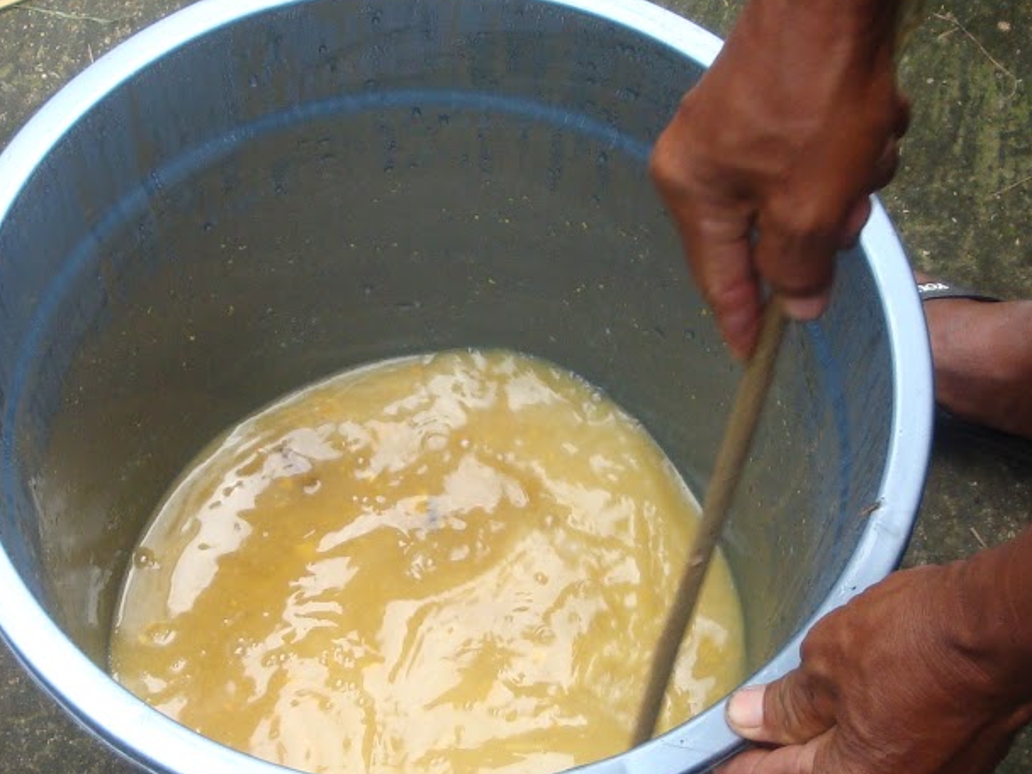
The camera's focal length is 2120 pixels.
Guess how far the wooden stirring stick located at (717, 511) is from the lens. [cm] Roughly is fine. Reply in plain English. Relative to the camera, the wooden stirring stick located at (717, 511) sits at a depth of 97 centimeters.
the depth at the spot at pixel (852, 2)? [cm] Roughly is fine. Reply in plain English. From where the picture was taken, the spot at pixel (852, 2) is about 75 centimeters away.
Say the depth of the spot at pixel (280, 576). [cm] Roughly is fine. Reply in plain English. The estimated depth of the spot at pixel (280, 576) from the camera is 122 centimeters.
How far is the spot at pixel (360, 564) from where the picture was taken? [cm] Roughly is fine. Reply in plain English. The camera sees the spot at pixel (360, 564) at a depth of 122 centimeters.
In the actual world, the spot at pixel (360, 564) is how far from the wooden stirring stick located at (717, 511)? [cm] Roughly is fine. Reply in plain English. Measured in 3D, the distance from the spot at pixel (360, 564) to the wooden stirring stick located at (717, 511) is 31 centimeters.
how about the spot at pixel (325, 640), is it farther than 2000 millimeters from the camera no
